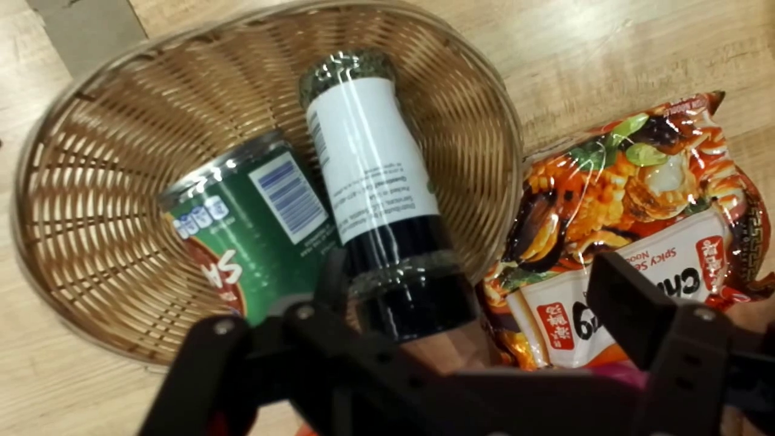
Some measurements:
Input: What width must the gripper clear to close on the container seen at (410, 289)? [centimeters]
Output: around 4.2 cm
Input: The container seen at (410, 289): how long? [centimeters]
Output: around 12.1 cm
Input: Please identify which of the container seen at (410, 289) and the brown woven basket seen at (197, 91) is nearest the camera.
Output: the container
